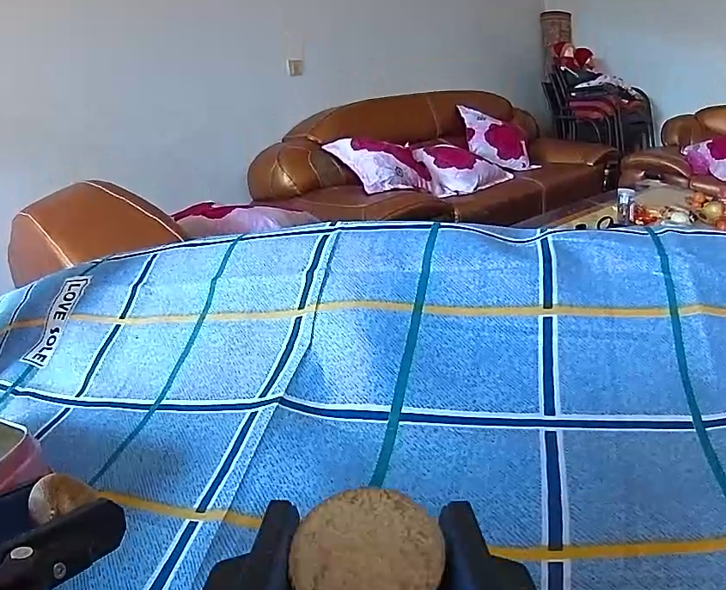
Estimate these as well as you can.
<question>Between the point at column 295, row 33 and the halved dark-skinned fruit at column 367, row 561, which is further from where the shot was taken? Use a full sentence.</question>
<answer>Between the halved dark-skinned fruit at column 367, row 561 and the point at column 295, row 33, the one lying at greater depth is the point at column 295, row 33.</answer>
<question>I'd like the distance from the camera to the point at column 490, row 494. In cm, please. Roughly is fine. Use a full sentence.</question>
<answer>The camera sees the point at column 490, row 494 at a depth of 21 centimetres.</answer>
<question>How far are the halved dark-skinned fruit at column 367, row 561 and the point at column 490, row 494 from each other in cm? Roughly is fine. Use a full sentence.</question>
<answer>The segment joining the halved dark-skinned fruit at column 367, row 561 and the point at column 490, row 494 has a length of 13 centimetres.</answer>
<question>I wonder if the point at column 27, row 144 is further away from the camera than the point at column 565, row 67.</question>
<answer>no</answer>
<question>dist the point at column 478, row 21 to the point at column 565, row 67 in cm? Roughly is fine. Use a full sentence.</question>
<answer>Measured in 3D, the distance from the point at column 478, row 21 to the point at column 565, row 67 is 73 centimetres.</answer>
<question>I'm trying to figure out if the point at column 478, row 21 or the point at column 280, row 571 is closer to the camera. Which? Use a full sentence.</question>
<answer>Of the point at column 478, row 21 and the point at column 280, row 571, the camera is closer to the point at column 280, row 571.</answer>
